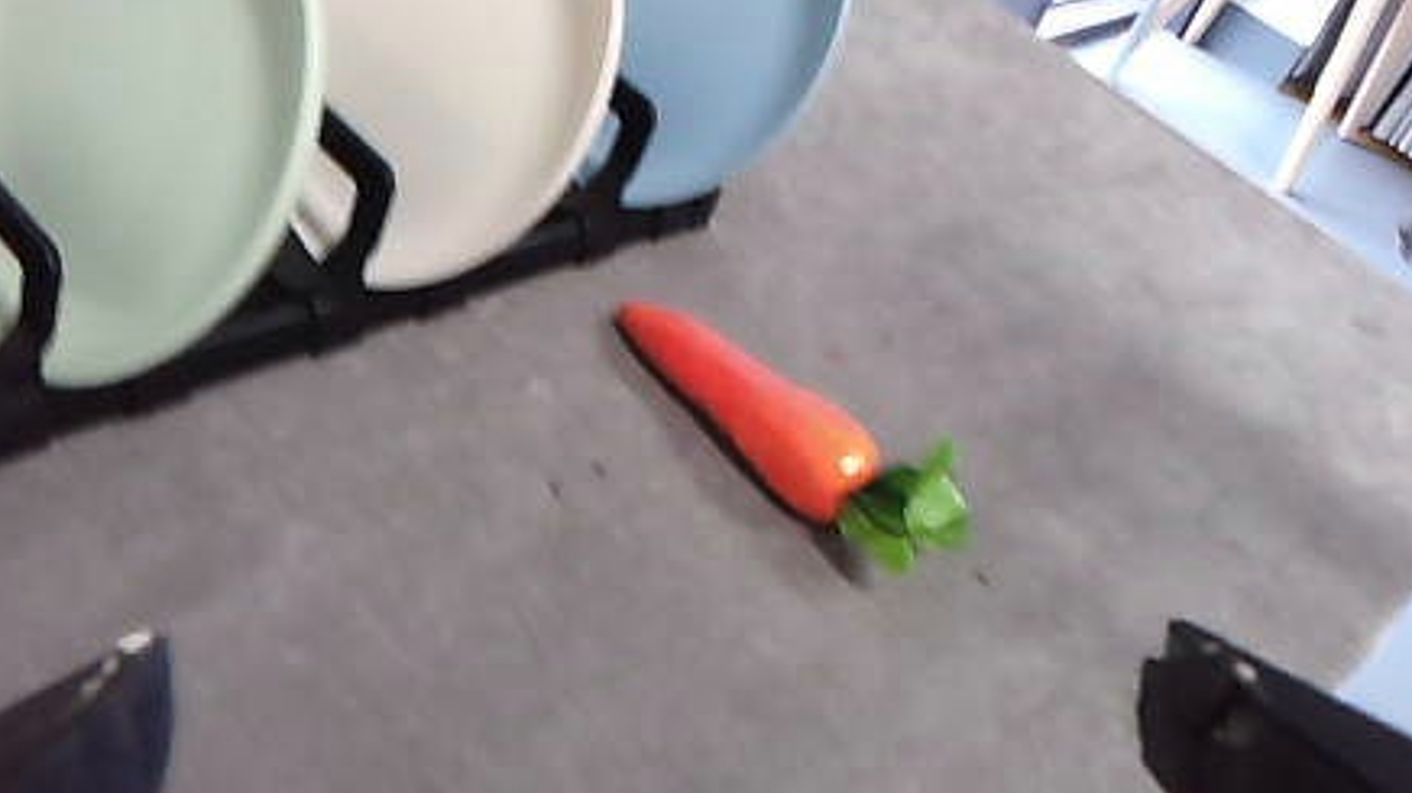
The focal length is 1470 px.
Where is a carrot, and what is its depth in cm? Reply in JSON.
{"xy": [811, 451], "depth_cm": 58.1}
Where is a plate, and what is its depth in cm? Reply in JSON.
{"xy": [105, 4], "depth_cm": 51.9}
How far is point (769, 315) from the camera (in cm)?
69.9
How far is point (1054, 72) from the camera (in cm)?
102.2
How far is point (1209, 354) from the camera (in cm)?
80.4
